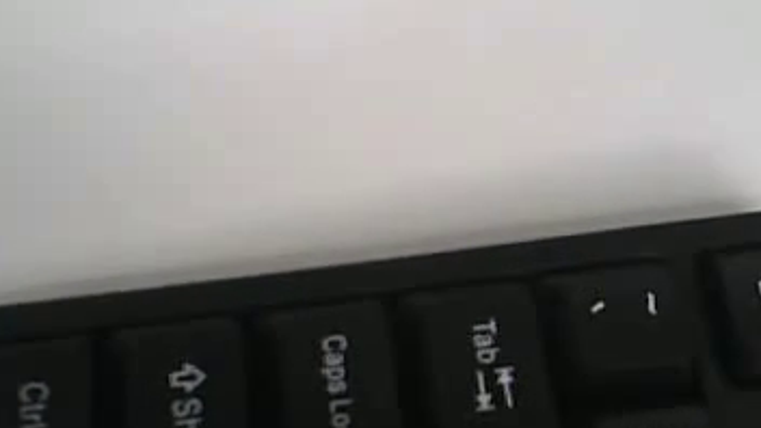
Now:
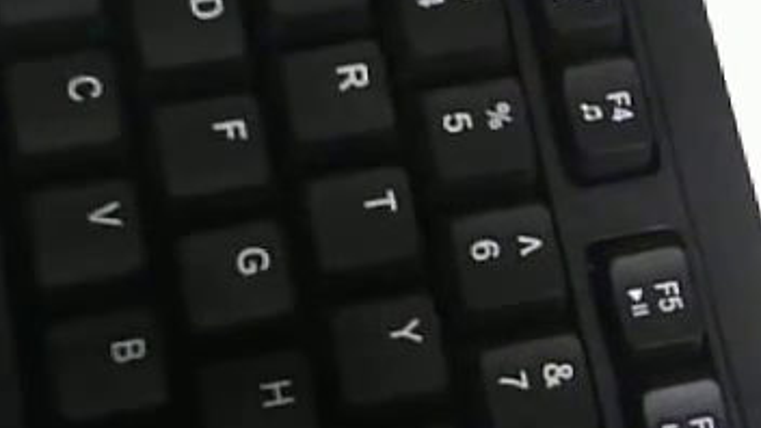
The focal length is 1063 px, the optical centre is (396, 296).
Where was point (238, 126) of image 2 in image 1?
out of view
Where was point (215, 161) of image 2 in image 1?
out of view
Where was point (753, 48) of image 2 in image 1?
out of view
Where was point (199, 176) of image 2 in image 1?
out of view
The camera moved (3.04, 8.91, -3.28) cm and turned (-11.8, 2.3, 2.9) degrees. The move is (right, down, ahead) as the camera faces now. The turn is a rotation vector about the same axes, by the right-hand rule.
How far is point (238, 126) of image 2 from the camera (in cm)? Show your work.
Same point in image 1: out of view, so can't triangulate
Estimated depth: about 15.1 cm
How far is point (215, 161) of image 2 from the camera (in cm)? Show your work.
Same point in image 1: out of view, so can't triangulate
Estimated depth: about 15.0 cm
